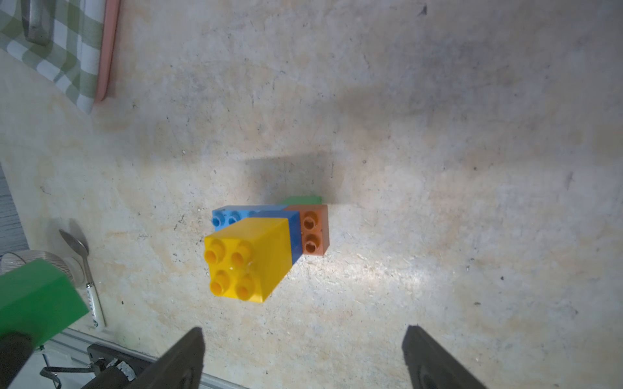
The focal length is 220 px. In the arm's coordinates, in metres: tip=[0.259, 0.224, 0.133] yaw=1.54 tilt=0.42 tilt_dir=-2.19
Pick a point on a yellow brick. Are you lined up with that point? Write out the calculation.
Yellow brick: at (247, 255)
Spot straight below the gripper: (354, 233)
Error right in the image ≈ -0.034 m
Error up in the image ≈ 0.025 m (measured in the arm's xy plane; from this camera angle, the point appears below the landing spot)
Image right, in the arm's axes = (cos(yaw), sin(yaw)) = (cos(1.54), sin(1.54)) = (0.031, 1.000)
Image up, in the arm's axes = (-sin(yaw), cos(yaw)) = (-1.000, 0.031)
Move = error right × image right + error up × image up = -0.034 × (0.031, 1.000) + 0.025 × (-1.000, 0.031) = (-0.026, -0.033) m
New position = tip + move = (0.259, 0.224) + (-0.026, -0.033) = (0.233, 0.191) m
Length of the move = √((-0.026)² + (-0.033)²) = 0.042 m
Lined up (within 0.02 m)? 0.042 ≥ 0.02, so no
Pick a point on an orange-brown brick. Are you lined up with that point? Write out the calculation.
Orange-brown brick: at (314, 214)
Spot straight below the gripper: (354, 233)
Error right in the image ≈ -0.020 m
Error up in the image ≈ 0.030 m
Image right, in the arm's axes = (cos(yaw), sin(yaw)) = (cos(1.54), sin(1.54)) = (0.031, 1.000)
Image up, in the arm's axes = (-sin(yaw), cos(yaw)) = (-1.000, 0.031)
Move = error right × image right + error up × image up = -0.020 × (0.031, 1.000) + 0.030 × (-1.000, 0.031) = (-0.031, -0.019) m
New position = tip + move = (0.259, 0.224) + (-0.031, -0.019) = (0.228, 0.205) m
Length of the move = √((-0.031)² + (-0.019)²) = 0.036 m
Lined up (within 0.02 m)? 0.036 ≥ 0.02, so no
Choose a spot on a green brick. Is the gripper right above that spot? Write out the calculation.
Green brick: at (55, 305)
Spot straight below the gripper: (354, 233)
Error right in the image ≈ -0.139 m
Error up in the image ≈ -0.007 m
Image right, in the arm's axes = (cos(yaw), sin(yaw)) = (cos(1.54), sin(1.54)) = (0.031, 1.000)
Image up, in the arm's axes = (-sin(yaw), cos(yaw)) = (-1.000, 0.031)
Move = error right × image right + error up × image up = -0.139 × (0.031, 1.000) + (-0.007) × (-1.000, 0.031) = (0.003, -0.139) m
New position = tip + move = (0.259, 0.224) + (0.003, -0.139) = (0.262, 0.085) m
Length of the move = √(0.003² + (-0.139)²) = 0.139 m
Lined up (within 0.02 m)? 0.139 ≥ 0.02, so no
